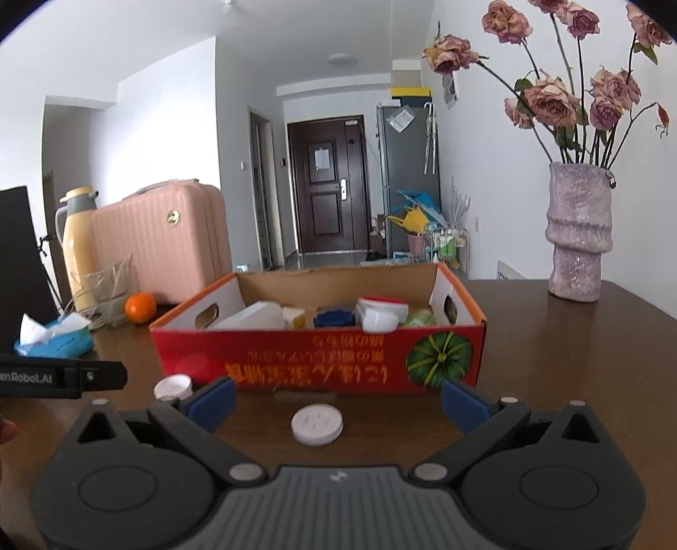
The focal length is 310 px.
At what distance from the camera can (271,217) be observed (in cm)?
398.0

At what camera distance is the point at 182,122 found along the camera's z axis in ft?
7.69

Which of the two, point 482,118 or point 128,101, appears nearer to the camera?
point 482,118

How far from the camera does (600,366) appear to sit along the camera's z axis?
0.26m

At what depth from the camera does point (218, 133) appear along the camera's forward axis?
2.44 m

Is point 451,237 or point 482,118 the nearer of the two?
point 482,118

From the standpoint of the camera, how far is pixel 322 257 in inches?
184.25

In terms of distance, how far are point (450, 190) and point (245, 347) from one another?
2498 millimetres

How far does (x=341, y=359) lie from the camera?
0.27 metres

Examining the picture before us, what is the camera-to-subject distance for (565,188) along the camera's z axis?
39.8cm

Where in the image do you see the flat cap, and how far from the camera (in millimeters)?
(316, 424), 236 millimeters

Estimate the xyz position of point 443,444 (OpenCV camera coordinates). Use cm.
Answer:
(7.8, 10.4, 21.2)

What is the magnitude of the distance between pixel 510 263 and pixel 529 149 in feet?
1.70

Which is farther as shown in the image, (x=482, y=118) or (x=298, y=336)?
(x=482, y=118)

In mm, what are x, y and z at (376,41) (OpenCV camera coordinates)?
(391, -2870, 2493)

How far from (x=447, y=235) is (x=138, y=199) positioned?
1726 millimetres

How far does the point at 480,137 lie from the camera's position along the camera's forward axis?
144.8 centimetres

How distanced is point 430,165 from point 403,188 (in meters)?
0.35
